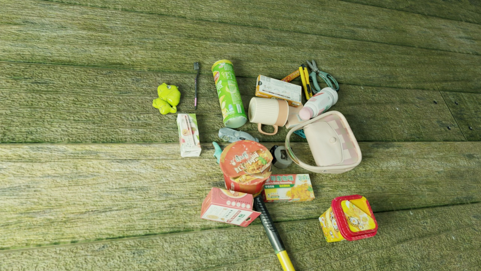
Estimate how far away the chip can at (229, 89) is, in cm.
106.5
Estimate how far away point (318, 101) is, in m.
1.11
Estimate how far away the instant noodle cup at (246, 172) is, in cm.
91.1
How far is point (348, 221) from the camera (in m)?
0.88
